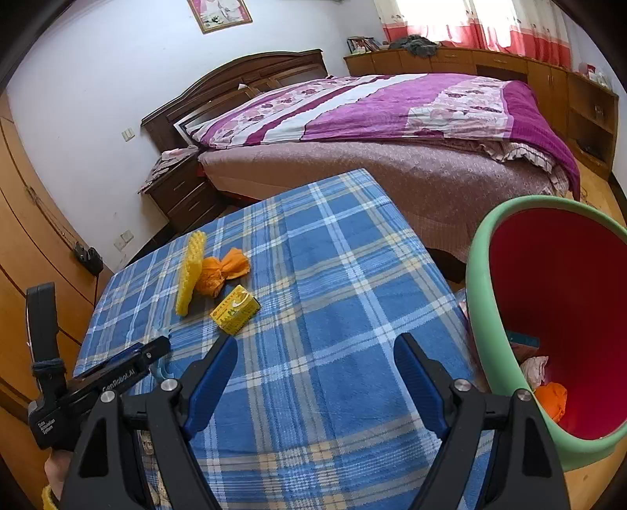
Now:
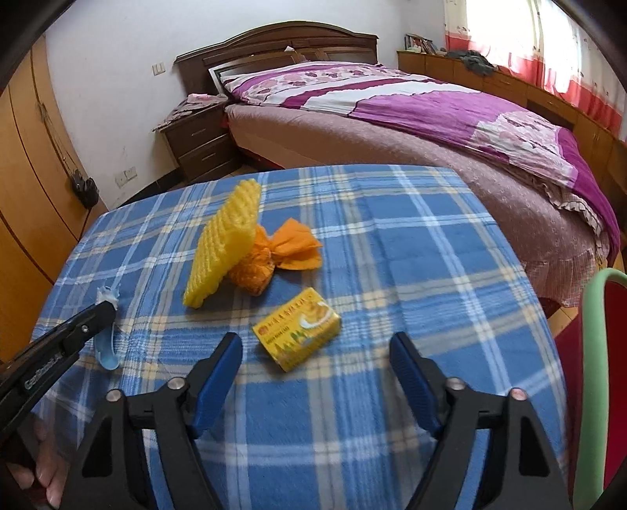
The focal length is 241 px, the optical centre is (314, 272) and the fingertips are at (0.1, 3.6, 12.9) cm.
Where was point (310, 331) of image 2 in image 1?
[237, 307]
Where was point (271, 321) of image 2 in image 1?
[218, 308]
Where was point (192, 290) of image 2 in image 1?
[179, 303]
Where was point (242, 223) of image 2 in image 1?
[192, 258]
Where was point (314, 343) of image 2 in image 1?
[241, 314]
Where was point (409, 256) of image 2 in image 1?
[307, 250]
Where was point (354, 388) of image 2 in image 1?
[268, 338]
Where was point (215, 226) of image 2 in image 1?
[185, 264]
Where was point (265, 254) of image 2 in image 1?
[217, 273]
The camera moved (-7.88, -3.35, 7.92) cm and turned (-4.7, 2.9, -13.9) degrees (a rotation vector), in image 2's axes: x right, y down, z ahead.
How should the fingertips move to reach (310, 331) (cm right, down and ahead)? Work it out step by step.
Same point in image 1: (237, 307)
Lens distortion: small
With the camera's turn undone = (237, 307) rotated by (4.7, -2.9, 13.9) degrees = (220, 266)
Shift in x = 220 - 310 = -90 px
Pixels from centre = 220 - 314 = -94 px
Depth = (focal length * move right - pixels from centre * move ahead) / shift = (241 * (-7.88) - (-94) * 7.92) / (-90) = (-1899.08 - (-744.48)) / (-90) = -1154.6 / (-90) = 12.8 cm
Right of the camera = (x - centre x) * depth / focal length = (310 - 314) * 12.8 / 241 = -0.2 cm
Down from the camera = (y - centre y) * depth / focal length = (331 - 272) * 12.8 / 241 = 3.1 cm
Offset = (right, down, depth) - fingertips = (-0.2, 3.1, 12.8) - (0.1, 3.6, 12.9) = (-0.3, -0.5, -0.1) cm
Between the fingers? yes
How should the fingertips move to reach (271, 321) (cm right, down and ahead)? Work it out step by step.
Same point in image 1: (218, 308)
Lens distortion: too large to triangulate
Depth ≈ 12.5 cm
Right of the camera = (x - centre x) * depth / focal length = (271 - 314) * 12.5 / 241 = -2.2 cm
Down from the camera = (y - centre y) * depth / focal length = (321 - 272) * 12.5 / 241 = 2.5 cm
Offset = (right, down, depth) - fingertips = (-2.2, 2.5, 12.5) - (0.1, 3.6, 12.9) = (-2.3, -1.1, -0.4) cm
Between the fingers? maybe
